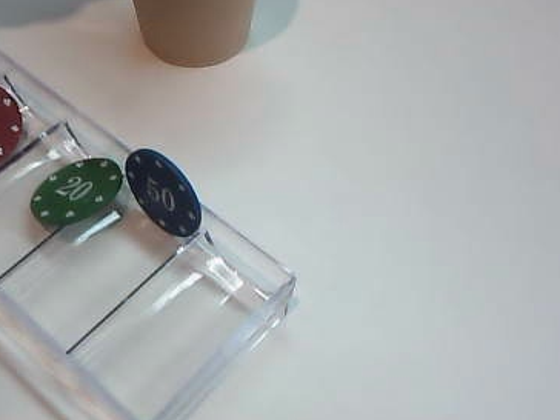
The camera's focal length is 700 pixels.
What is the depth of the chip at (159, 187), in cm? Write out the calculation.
Physical size ≈ 3.7 cm
Endpoints: (133, 152), (193, 232)
Apparent size = √((193 - 133)² + (232 - 152)²) = 100 px
Depth = focal length · physical size / apparent size = 700 · 3.7 / 100 = 25.9 cm
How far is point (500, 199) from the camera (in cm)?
28.5
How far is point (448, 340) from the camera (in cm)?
25.3
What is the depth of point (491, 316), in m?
0.258
